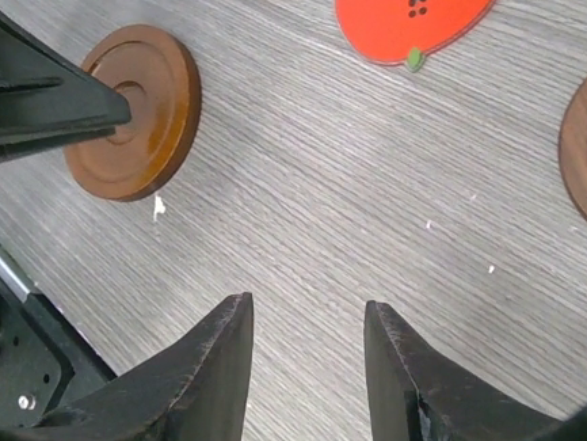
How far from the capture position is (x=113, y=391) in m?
0.09

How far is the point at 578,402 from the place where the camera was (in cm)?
22.1

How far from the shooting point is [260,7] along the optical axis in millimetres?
334

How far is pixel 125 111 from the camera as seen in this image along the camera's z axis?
30.6 cm

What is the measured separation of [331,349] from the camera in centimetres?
28.0

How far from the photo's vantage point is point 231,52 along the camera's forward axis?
1.117 ft

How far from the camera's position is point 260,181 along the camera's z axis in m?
0.32

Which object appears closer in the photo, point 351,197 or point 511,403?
point 511,403

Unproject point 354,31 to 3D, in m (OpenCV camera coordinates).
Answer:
(0.031, -0.094, 0.297)

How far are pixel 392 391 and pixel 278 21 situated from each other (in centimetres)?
27.2

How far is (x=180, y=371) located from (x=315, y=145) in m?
0.22

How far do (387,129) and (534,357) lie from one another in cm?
12.3

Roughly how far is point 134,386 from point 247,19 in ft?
0.94

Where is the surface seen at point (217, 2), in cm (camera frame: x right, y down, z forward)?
(-4.4, -12.8, 35.2)

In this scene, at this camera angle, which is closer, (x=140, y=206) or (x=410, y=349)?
(x=410, y=349)

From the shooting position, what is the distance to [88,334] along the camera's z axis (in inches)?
14.54

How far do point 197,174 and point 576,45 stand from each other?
0.671ft

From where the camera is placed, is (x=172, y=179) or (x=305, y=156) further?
(x=172, y=179)

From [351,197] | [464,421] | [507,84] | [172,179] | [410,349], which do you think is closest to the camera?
[464,421]

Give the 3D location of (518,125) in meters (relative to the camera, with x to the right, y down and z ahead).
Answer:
(0.097, -0.041, 0.250)

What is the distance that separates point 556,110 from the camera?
0.796ft

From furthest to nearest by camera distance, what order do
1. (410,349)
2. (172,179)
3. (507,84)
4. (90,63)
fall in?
(90,63) → (172,179) → (507,84) → (410,349)

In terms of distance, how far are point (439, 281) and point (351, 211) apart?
0.183 feet
